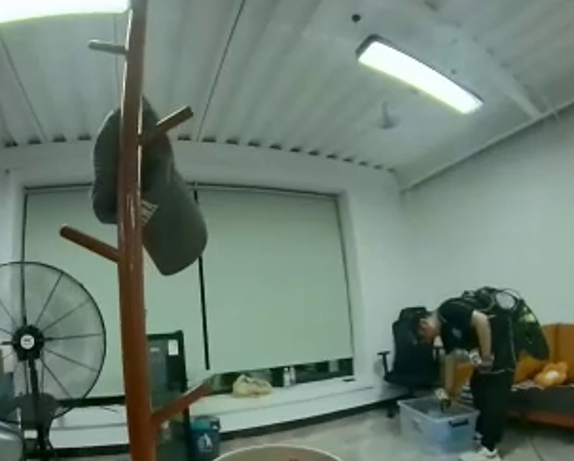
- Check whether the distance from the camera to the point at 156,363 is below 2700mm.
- Yes
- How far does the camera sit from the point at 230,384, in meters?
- 2.549m
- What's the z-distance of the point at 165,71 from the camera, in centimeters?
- 200.7cm
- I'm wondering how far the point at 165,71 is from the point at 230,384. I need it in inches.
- 111.6in
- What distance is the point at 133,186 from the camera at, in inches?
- 13.7in
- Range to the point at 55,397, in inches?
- 36.1in
